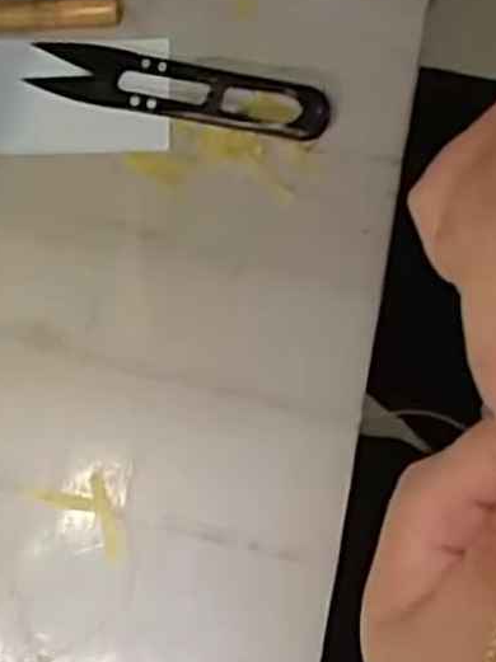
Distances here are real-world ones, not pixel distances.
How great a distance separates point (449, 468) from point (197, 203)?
16.8cm

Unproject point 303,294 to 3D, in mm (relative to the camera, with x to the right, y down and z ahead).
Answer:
(21, -14, 367)

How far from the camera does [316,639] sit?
0.338m

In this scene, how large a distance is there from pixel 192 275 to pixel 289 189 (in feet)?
0.168

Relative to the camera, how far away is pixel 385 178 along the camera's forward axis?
14.80 inches

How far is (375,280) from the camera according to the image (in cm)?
37.0

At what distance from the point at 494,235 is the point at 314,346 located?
18.2 centimetres

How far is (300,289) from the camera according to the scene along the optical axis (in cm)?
36.7

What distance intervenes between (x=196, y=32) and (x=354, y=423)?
16.7 cm

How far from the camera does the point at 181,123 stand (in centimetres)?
37.1

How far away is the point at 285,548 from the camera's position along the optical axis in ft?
1.119

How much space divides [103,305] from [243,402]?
6.3 centimetres

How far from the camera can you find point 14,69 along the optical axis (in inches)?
14.64

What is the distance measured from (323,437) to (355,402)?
0.058ft

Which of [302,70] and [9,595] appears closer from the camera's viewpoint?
[9,595]

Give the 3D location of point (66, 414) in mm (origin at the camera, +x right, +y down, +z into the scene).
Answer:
(-66, 30, 346)

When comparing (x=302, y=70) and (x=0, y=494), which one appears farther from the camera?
(x=302, y=70)

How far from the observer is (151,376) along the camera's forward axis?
1.155 ft

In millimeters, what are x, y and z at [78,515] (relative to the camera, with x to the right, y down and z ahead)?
(-60, 65, 337)

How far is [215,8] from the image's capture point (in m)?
0.385

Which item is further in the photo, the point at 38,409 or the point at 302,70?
the point at 302,70
